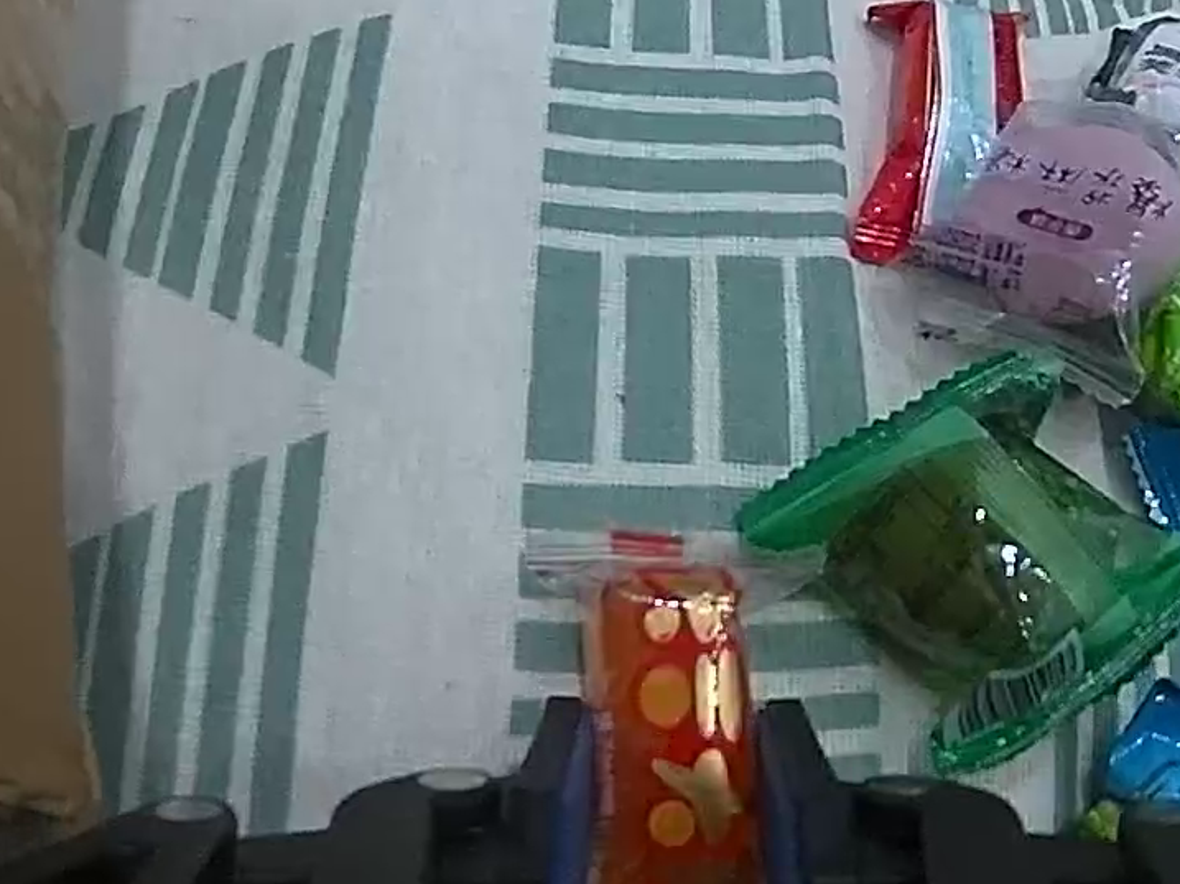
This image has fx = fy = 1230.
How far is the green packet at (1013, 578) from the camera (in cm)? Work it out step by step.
Physical span ~ 5.0 cm
Edges: (883, 419), (1106, 692)
Span in the image = sqrt((1106 - 883)**2 + (692 - 419)**2) = 353 px
Distance = focal length * physical span / span in the image = 1230 * 5.0 / 353 = 17.4 cm
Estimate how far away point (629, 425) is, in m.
0.190
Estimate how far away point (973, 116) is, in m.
0.212
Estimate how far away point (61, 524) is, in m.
0.134
